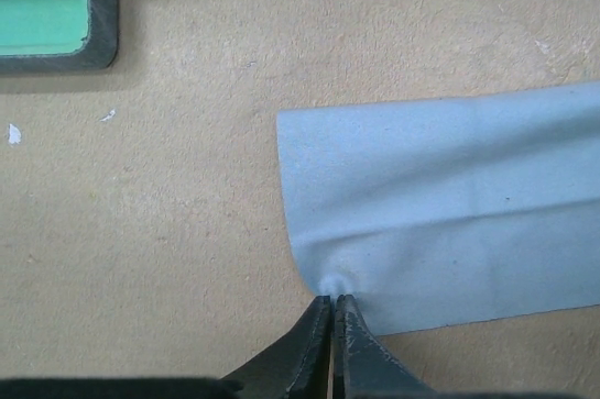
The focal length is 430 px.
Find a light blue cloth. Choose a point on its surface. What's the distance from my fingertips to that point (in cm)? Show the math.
Where the fingertips would meet: pixel (334, 305), depth ≈ 14.8 cm
Light blue cloth: pixel (458, 210), depth ≈ 14.7 cm
Ahead = object depth - fingertip depth = 14.7 - 14.8 = -0.1 cm
Right of the fingertips ≈ 4.3 cm
Down from the fingertips ≈ -3.3 cm
Total distance = √(ahead² + right² + down²) = √((-0.1)² + 4.3² + (-3.3)²) = 5.4 cm
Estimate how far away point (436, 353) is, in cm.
15.2
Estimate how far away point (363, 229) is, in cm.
14.9
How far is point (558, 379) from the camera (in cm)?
15.0
